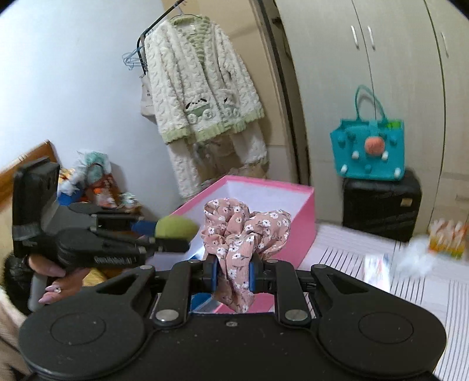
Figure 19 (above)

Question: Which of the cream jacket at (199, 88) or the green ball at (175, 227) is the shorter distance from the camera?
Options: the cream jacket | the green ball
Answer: the green ball

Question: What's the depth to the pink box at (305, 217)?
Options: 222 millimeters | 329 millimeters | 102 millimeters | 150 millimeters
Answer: 329 millimeters

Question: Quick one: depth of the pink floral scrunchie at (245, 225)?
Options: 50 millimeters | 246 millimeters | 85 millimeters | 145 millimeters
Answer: 145 millimeters

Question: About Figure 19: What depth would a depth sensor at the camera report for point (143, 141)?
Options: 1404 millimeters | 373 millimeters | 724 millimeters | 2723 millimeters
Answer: 1404 millimeters

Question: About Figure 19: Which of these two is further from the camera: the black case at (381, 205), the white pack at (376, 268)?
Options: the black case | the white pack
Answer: the black case

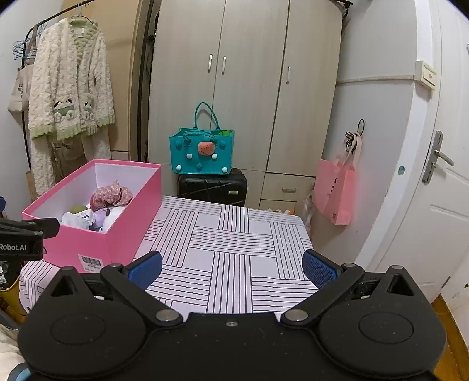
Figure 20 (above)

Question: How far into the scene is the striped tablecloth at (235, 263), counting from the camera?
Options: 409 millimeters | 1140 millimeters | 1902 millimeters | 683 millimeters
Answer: 409 millimeters

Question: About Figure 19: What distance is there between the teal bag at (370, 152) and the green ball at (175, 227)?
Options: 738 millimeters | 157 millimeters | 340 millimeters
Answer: 738 millimeters

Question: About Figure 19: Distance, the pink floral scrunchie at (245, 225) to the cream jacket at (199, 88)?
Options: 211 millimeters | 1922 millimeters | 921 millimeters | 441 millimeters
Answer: 921 millimeters

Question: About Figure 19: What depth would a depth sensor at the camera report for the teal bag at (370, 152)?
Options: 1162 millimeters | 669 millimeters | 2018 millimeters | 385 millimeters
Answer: 669 millimeters

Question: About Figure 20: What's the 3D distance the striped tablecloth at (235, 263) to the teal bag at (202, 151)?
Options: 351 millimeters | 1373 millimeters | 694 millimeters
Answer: 694 millimeters

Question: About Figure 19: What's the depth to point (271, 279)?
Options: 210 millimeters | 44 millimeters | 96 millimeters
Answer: 96 millimeters

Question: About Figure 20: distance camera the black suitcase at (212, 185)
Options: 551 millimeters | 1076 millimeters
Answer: 1076 millimeters

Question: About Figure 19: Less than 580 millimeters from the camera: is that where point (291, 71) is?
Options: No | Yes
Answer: No

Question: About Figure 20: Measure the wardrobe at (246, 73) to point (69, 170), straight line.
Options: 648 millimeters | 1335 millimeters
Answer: 1335 millimeters

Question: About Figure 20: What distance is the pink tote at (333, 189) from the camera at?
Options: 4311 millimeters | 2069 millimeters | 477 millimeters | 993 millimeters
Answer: 993 millimeters

